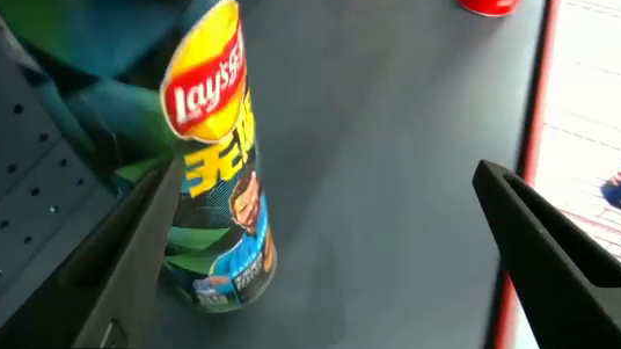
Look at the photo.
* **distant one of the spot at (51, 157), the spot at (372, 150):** the spot at (372, 150)
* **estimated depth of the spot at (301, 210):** 26 cm
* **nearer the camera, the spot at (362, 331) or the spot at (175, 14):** the spot at (175, 14)
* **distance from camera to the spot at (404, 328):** 22 cm
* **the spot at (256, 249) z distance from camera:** 18 cm
